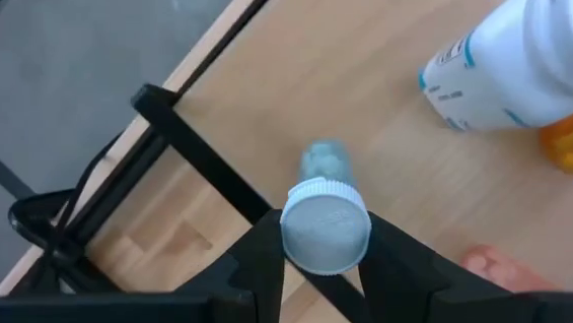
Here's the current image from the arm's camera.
Prompt: What distance is pixel x=104, y=291 from the camera at, in cm? Roughly is fine.
Response: About 33 centimeters.

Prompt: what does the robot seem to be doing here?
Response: picking up or holding a small capped vial

Prompt: I'm wondering how far pixel x=164, y=56 is from pixel x=172, y=43. Give it in cm. Roughly is fine.
Response: About 5 centimeters.

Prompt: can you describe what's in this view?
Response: a black gripper is at the bottom of the view, around a small clear container with a ribbed white lid, above a light wooden surface. a white bottle with blue markings and something orange are off to the right, and a pinkish object is near the lower right. black bars and a cable run along the left side, with a grey area beyond the wood.

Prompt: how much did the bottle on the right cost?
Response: can't tell from the photo

